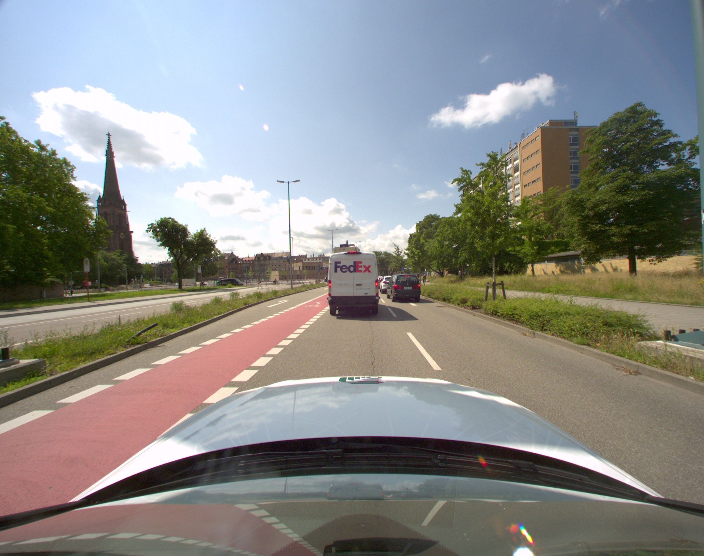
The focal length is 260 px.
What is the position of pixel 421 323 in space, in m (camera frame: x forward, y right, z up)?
(8.58, 2.11, -1.51)

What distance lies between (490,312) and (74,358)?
11041mm

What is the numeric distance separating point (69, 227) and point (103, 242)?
51.5 ft

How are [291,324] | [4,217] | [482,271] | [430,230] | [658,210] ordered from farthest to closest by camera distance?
[430,230] → [482,271] → [4,217] → [658,210] → [291,324]

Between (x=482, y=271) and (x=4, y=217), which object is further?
(x=482, y=271)

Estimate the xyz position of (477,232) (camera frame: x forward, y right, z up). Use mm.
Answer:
(10754, 4925, 1785)

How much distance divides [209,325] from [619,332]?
10.6 metres

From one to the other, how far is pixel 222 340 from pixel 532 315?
8107mm

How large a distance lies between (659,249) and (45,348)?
2578 cm

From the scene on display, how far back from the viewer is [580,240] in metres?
17.5

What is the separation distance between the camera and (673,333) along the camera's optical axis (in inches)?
168

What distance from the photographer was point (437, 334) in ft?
22.7

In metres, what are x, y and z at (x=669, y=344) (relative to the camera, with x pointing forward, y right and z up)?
(4.17, 4.95, -1.07)

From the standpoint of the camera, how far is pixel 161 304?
2079 cm

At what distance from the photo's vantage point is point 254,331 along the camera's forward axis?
7784 mm

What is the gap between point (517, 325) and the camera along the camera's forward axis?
7.39m

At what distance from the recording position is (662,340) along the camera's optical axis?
170 inches

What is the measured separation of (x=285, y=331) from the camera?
7.54 m

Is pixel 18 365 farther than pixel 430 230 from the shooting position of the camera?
No

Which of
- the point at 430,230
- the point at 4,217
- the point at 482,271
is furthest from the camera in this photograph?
the point at 430,230

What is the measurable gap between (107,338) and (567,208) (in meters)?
24.5

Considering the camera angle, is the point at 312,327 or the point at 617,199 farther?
the point at 617,199

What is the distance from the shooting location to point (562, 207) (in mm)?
18651
